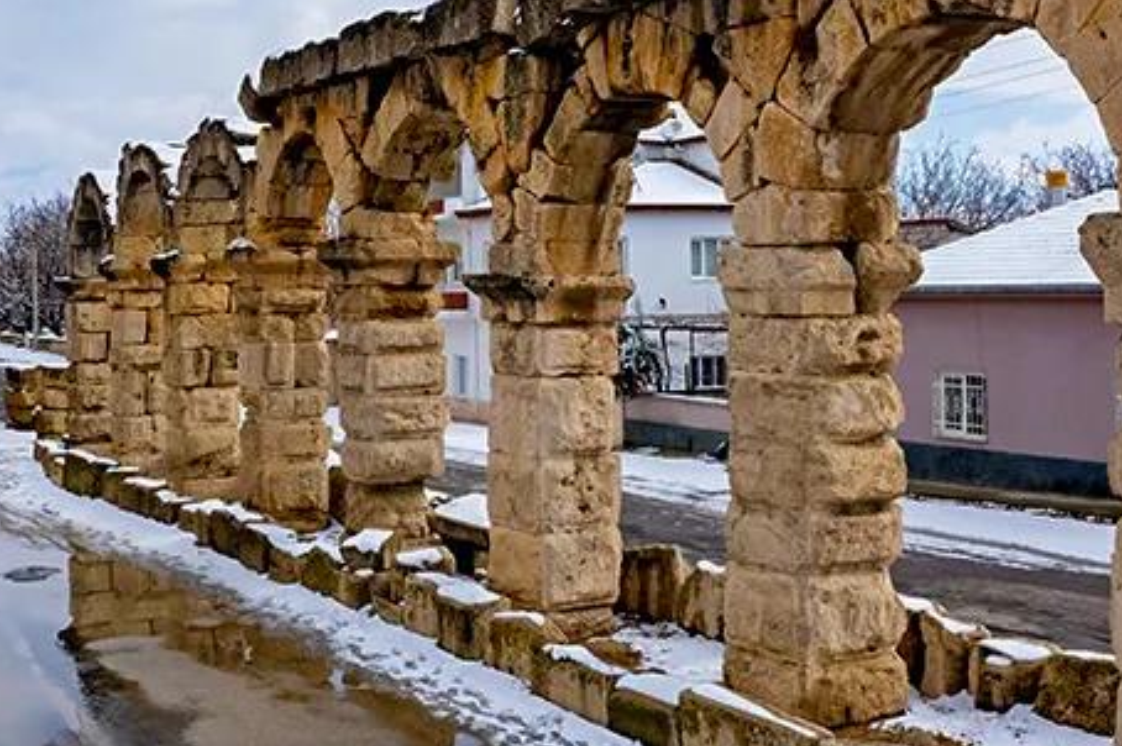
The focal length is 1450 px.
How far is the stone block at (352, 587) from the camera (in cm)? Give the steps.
Endpoints: (354, 570), (355, 609)
Real span ≈ 27.2 cm
Apparent span = sqrt((355 - 354)^2 + (609 - 570)^2) = 39 px
Distance = focal length * real span / apparent span = 1450 * 27.2 / 39 = 1011.3 cm
